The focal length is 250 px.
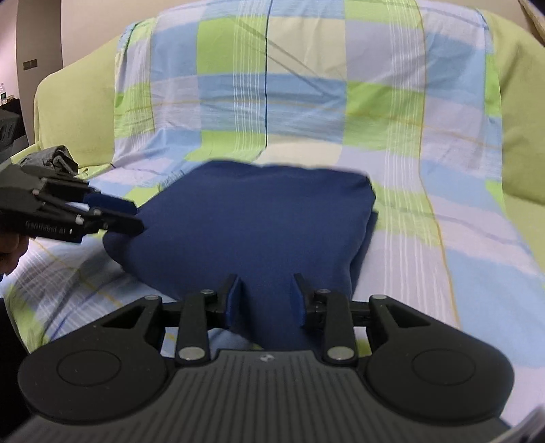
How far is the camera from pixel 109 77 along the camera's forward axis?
2.040ft

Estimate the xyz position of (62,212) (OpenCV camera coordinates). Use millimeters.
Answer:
(-167, -9, 165)

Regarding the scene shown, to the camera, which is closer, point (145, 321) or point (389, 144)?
point (145, 321)

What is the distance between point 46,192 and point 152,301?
0.221 m

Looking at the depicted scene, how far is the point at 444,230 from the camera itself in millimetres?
270

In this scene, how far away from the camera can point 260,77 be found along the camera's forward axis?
0.496 meters

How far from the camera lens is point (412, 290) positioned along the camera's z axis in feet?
0.653

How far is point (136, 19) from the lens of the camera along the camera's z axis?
2.630 feet

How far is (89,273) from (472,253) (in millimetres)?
435

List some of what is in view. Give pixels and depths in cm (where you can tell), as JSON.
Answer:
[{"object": "light green sofa", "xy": [68, 102], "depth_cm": 72.3}, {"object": "crumpled grey cloth", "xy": [55, 157], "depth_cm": 56.7}, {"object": "dark blue garment", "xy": [252, 222]}, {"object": "checked sheet", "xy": [306, 102], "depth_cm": 49.5}]

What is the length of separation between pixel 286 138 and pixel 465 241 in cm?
42.1

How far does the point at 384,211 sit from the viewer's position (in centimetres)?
31.1

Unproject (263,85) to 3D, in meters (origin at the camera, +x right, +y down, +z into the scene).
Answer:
(-0.001, -0.300, 0.505)

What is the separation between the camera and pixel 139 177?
46.6 cm

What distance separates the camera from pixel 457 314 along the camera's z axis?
0.168 metres

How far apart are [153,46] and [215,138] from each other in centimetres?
33.3

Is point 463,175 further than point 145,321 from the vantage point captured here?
Yes

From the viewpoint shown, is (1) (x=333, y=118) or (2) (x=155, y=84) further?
(2) (x=155, y=84)
